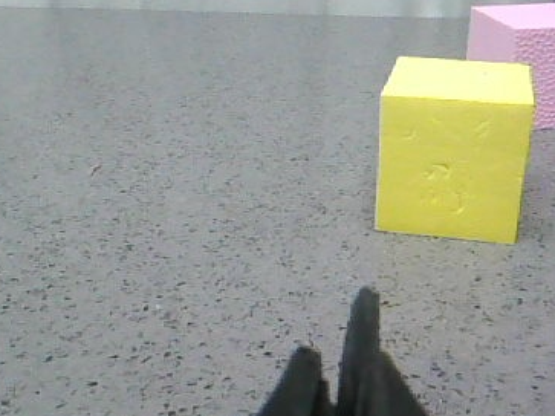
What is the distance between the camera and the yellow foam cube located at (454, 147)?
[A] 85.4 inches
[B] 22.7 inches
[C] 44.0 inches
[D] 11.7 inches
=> [D] 11.7 inches
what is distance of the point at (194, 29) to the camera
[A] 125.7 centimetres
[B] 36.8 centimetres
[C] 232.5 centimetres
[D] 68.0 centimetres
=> [D] 68.0 centimetres
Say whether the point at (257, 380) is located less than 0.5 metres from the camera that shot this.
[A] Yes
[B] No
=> [A] Yes
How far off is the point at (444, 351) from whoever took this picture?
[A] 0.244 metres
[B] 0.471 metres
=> [A] 0.244 metres
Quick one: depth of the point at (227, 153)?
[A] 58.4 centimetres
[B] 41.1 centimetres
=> [B] 41.1 centimetres
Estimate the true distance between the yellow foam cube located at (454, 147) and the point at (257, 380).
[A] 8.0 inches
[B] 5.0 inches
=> [B] 5.0 inches
